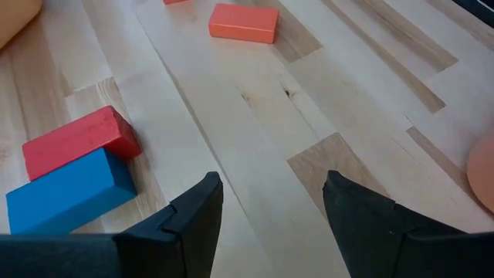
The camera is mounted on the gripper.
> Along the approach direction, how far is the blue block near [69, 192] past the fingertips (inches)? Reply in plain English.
Measured along the approach axis, the fingertips are short of the blue block near [69, 192] by 1.2 inches.
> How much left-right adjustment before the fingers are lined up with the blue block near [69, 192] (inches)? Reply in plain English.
The TCP must translate sideways to align with the blue block near [69, 192], by 4.6 inches to the left.
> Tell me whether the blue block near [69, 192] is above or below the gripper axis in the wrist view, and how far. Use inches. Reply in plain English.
In the gripper's frame, the blue block near [69, 192] sits relative to its pointing line, up or down, at 0.9 inches down.
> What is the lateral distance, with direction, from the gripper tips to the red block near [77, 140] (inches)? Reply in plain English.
The left/right displacement of the red block near [77, 140] relative to the tool tip is 4.8 inches to the left.
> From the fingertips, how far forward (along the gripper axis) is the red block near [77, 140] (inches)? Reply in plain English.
Measured along the approach axis, the fingertips are short of the red block near [77, 140] by 2.1 inches.
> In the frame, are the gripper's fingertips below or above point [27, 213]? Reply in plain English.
In the frame, the gripper's fingertips are above point [27, 213].
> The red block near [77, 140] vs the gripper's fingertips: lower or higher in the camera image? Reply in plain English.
The red block near [77, 140] is higher in the camera image.
